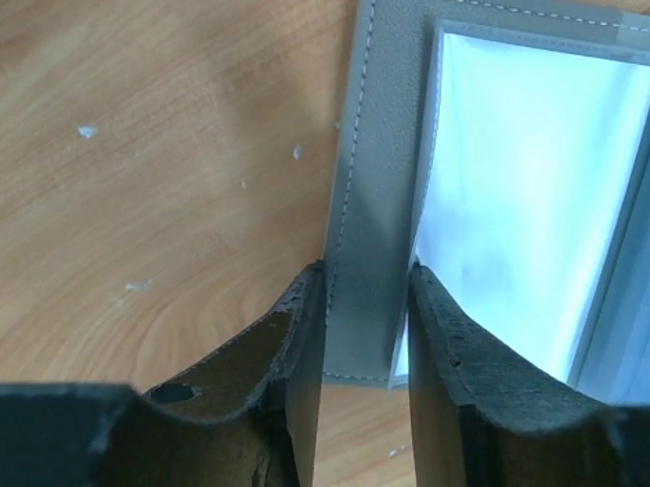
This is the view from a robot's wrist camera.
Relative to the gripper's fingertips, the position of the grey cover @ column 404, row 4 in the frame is higher.
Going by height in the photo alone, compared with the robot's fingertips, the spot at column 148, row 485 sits lower.
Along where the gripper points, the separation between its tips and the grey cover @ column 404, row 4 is 3.7 cm.
